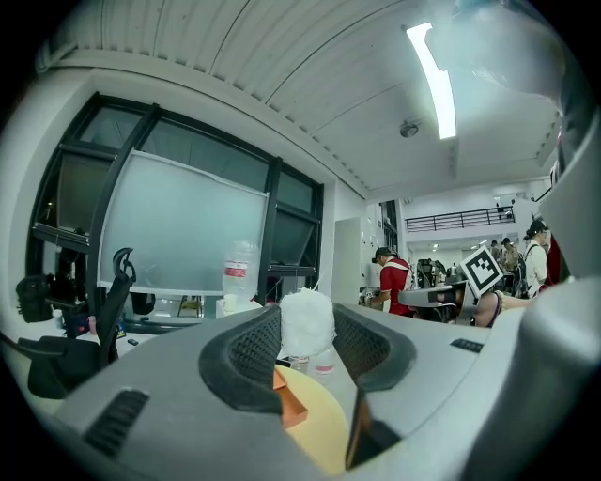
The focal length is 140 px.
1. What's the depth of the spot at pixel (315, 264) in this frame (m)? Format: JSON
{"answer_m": 2.144}
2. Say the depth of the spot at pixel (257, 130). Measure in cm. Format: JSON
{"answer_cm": 135.4}
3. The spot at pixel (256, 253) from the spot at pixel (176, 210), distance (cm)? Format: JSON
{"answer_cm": 91.2}
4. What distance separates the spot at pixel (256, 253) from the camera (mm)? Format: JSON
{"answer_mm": 1021}
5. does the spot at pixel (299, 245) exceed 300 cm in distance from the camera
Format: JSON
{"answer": false}
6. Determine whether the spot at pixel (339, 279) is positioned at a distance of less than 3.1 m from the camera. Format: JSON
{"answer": true}
